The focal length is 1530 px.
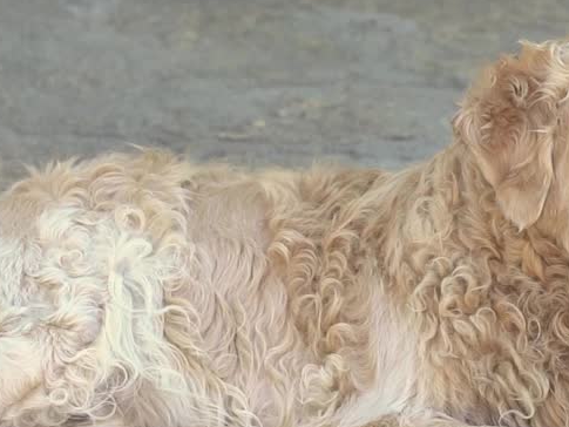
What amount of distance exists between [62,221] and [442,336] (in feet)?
3.86

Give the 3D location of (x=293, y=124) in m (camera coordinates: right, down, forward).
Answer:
(0.04, -0.38, 6.65)

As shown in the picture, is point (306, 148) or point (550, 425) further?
point (306, 148)

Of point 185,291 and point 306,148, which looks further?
point 306,148

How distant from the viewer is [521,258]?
396cm

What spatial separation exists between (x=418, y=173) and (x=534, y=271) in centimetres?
49

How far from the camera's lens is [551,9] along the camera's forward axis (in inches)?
316

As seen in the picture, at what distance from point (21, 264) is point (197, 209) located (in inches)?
21.8

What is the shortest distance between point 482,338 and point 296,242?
2.25 feet

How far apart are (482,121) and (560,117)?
0.67 feet

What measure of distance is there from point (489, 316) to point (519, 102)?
0.56 metres

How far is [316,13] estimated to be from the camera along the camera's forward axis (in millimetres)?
7953

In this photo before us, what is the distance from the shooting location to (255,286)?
4.37 metres

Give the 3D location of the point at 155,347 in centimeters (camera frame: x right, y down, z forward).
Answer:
(-36, 38, 431)

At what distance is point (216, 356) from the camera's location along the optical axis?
4.36 meters

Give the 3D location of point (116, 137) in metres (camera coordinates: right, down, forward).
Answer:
(-0.70, -0.31, 6.45)

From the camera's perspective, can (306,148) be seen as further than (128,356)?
Yes

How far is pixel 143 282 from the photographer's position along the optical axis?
4356 mm

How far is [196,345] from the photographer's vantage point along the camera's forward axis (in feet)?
14.3

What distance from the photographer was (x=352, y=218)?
4.32m

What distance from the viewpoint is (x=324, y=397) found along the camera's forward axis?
13.5ft
